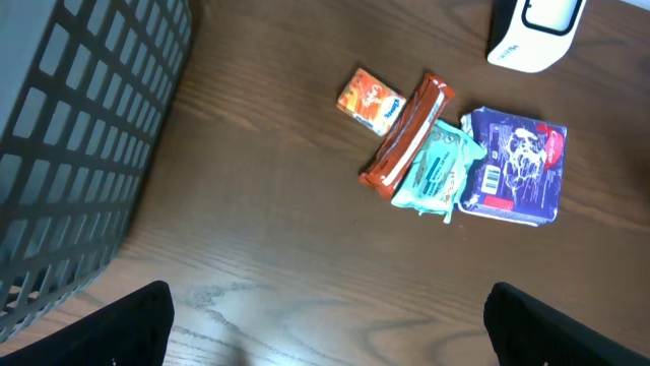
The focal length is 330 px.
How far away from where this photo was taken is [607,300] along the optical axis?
47.2cm

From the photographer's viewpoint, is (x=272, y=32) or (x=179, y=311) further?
(x=272, y=32)

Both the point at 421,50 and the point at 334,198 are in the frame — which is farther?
the point at 421,50

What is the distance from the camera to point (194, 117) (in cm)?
41.5

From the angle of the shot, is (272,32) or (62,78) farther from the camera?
(272,32)

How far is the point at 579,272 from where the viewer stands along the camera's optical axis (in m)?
0.469

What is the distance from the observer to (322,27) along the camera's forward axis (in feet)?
1.458

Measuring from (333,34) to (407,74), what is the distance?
11.6 centimetres

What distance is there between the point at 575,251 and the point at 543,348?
1.668 ft

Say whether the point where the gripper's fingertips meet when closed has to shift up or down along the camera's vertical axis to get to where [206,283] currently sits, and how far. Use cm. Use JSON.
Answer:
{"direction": "down", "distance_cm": 8.9}

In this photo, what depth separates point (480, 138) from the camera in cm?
40.8

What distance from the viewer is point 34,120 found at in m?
0.170

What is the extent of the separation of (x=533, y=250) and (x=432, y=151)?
8.33 inches

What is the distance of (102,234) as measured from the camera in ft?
0.996

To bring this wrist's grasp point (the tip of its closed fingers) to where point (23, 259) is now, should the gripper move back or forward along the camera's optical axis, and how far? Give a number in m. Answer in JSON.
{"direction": "forward", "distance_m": 0.101}

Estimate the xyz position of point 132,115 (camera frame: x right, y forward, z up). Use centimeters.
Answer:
(-17.4, 29.2, 6.0)

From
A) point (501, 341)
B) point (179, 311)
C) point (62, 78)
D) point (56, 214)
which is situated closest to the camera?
point (501, 341)

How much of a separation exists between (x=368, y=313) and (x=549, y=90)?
417mm

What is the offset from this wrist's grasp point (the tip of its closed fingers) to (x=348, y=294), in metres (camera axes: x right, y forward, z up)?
(0.029, 0.328, -0.109)

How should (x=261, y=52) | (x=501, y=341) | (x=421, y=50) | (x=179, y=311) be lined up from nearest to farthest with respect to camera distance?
(x=501, y=341), (x=179, y=311), (x=261, y=52), (x=421, y=50)

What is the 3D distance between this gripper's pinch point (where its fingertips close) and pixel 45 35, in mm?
186

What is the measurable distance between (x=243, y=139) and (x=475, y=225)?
33.3 cm

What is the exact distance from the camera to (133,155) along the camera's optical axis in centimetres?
32.2

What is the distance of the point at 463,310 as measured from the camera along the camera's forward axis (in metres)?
0.442

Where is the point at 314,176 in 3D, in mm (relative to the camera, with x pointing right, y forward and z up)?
(-17, 428, 9)

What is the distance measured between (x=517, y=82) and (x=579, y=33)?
13.8 centimetres

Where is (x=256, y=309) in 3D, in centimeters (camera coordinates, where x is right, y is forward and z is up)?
(-8.8, 40.8, -15.6)
